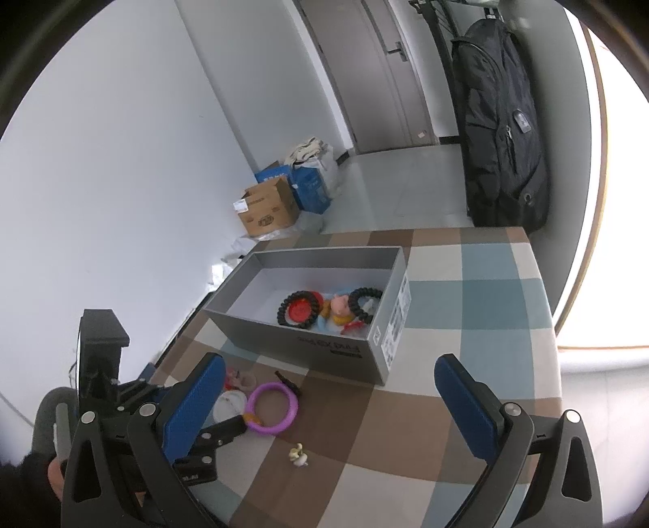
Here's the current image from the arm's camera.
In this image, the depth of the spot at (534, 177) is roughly 28.6cm.
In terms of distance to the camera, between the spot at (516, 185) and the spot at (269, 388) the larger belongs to the spot at (516, 185).
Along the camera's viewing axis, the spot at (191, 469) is 11.0cm out.
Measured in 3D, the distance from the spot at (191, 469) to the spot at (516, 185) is 53.5cm.
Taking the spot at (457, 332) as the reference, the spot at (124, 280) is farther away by 56.6cm.
